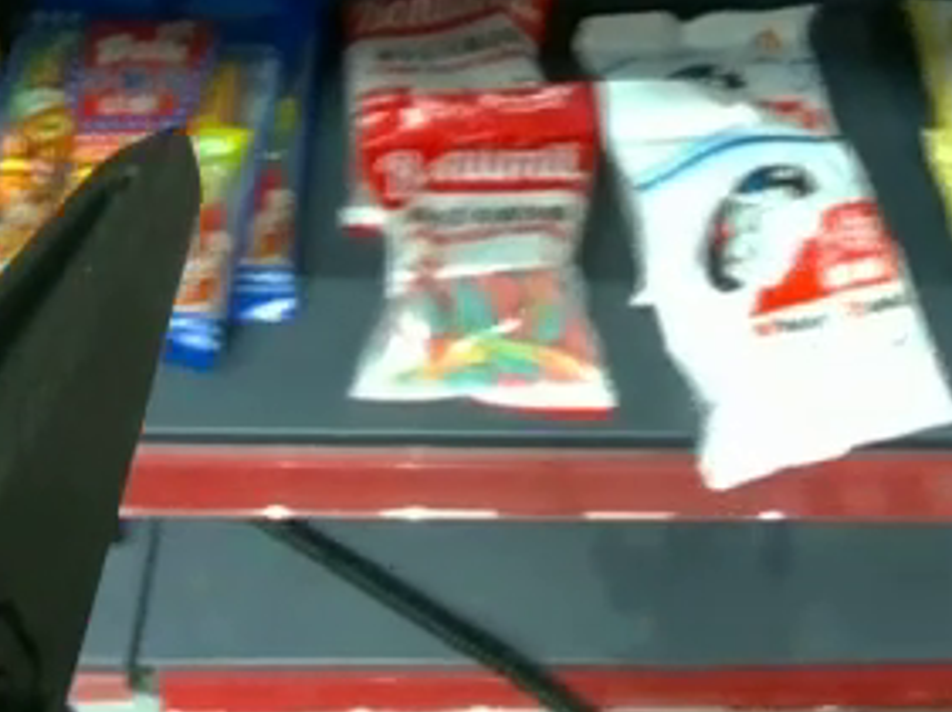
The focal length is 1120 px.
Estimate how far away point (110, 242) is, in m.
0.103
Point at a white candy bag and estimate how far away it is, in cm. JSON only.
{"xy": [767, 255], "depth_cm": 54.6}
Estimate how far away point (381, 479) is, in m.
0.541
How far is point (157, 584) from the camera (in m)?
0.894
